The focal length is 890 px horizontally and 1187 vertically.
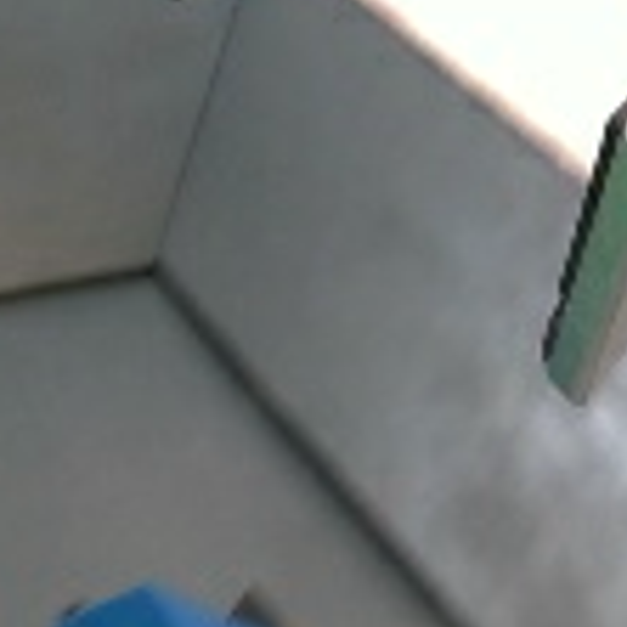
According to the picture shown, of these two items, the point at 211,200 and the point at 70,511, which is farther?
the point at 211,200

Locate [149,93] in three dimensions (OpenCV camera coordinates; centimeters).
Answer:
(-10.4, -10.5, 56.2)

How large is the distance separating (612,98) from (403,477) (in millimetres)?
262

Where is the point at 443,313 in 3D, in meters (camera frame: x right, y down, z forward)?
(0.075, 0.000, 0.508)

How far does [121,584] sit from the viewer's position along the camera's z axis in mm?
385

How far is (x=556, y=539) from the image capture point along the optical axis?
450 mm

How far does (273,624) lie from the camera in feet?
1.16

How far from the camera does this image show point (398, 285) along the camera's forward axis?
0.52 meters

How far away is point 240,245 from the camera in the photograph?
1.805 feet

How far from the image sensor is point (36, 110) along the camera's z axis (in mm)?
499

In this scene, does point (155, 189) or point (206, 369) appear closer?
point (206, 369)

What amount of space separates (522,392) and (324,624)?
0.483ft

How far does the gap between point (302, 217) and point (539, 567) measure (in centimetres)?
21.2

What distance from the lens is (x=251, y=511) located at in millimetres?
452

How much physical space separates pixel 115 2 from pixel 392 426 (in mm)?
260

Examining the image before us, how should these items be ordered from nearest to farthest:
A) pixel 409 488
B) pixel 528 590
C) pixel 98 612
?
1. pixel 98 612
2. pixel 528 590
3. pixel 409 488

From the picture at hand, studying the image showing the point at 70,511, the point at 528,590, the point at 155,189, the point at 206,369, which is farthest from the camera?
the point at 155,189

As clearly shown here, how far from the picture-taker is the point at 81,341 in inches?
19.23

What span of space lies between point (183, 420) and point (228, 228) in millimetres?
116

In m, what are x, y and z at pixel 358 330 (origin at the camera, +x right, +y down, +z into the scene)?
(0.026, 0.007, 0.514)

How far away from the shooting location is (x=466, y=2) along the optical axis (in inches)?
25.29

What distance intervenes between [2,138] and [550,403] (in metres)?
0.32

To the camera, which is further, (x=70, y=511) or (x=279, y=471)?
(x=279, y=471)
